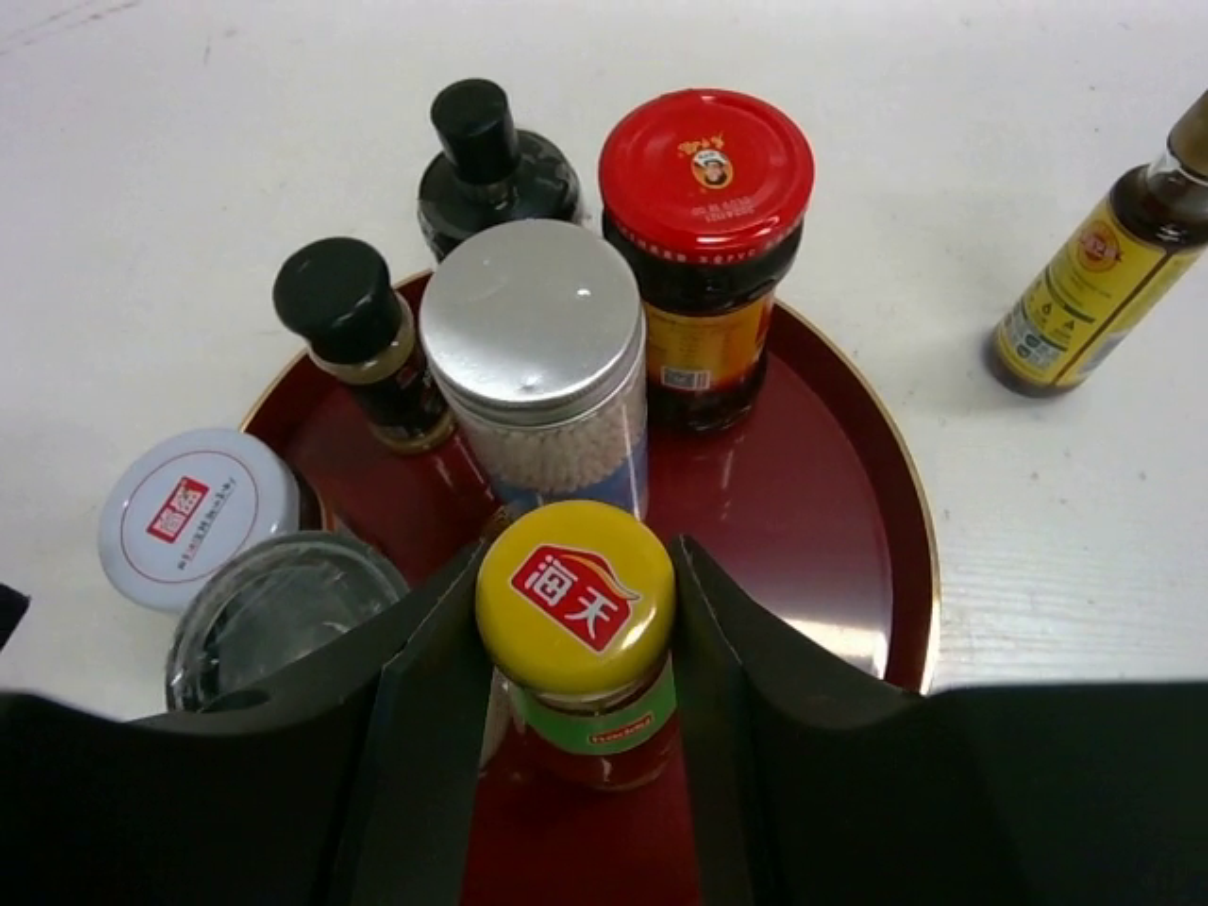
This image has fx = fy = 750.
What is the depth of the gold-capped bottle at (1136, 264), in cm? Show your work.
Real size: about 3.7 cm
Edges: (1085, 221), (1166, 289)
Size in pixels = sqrt((1166 - 1085)^2 + (289 - 221)^2) = 106 px
Distance from the camera = focal length * real size / size in pixels = 750 * 3.7 / 106 = 26.2 cm
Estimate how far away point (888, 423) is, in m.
0.308
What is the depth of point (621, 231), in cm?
22.5
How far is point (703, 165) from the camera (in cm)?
22.5
